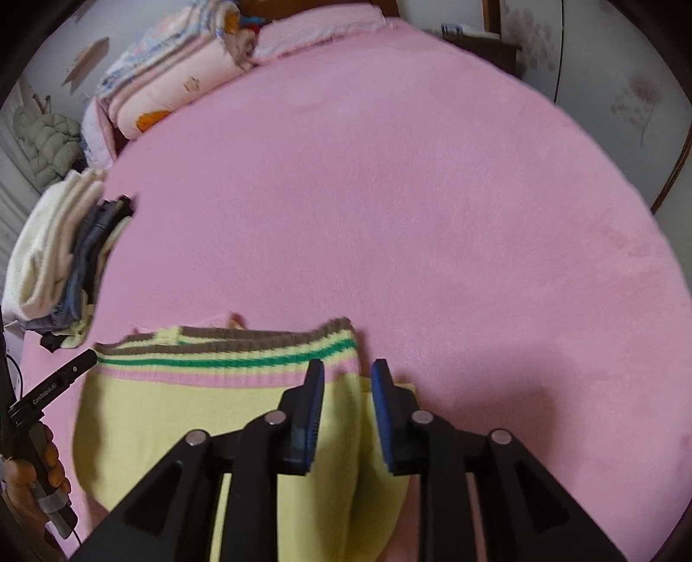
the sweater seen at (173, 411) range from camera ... 0.161 m
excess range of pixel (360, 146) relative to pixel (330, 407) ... 0.121 m
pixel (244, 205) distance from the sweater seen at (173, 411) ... 0.210 m
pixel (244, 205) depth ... 0.251 m
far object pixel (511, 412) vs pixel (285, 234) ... pixel (285, 234)
